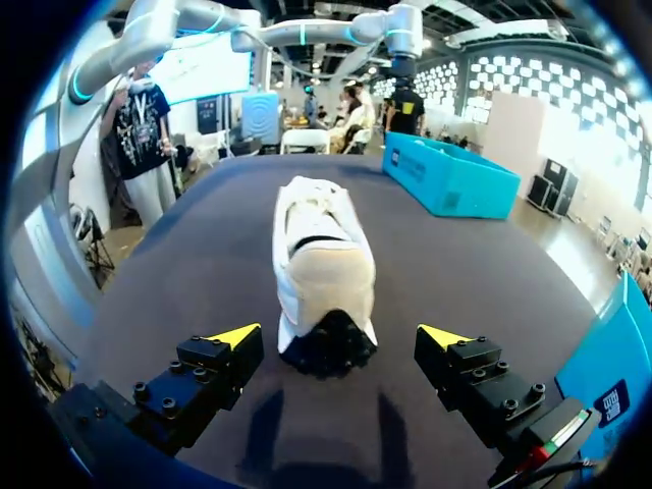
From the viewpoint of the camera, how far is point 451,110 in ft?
16.015

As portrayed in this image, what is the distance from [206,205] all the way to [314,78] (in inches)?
292.11

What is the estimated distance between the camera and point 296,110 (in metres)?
4.701

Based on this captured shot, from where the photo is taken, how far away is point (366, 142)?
2.400m

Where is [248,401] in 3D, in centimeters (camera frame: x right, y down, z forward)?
(-8.0, 13.2, 13.9)

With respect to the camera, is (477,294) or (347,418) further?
(477,294)

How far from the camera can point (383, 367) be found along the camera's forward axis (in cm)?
18.1

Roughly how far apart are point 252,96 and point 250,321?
3383 mm

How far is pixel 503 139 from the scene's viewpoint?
3.872 meters

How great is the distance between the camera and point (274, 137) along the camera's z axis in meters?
2.871

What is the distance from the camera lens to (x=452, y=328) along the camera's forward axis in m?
0.217

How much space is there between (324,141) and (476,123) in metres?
5.857

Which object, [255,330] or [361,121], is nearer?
[255,330]

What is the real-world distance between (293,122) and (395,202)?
406.0 cm

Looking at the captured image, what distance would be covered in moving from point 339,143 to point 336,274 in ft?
8.464

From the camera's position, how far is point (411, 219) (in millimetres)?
425

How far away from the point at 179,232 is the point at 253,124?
3.129 meters

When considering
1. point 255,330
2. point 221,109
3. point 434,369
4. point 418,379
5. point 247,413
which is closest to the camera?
point 434,369

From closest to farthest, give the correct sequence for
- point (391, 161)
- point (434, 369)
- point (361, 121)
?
point (434, 369) < point (391, 161) < point (361, 121)

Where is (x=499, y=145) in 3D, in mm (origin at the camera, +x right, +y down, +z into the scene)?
(4300, -2841, 4071)

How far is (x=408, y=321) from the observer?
0.742 ft

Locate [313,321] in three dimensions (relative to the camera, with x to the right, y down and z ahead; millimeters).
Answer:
(-18, 47, 135)

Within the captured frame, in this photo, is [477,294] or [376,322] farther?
[477,294]
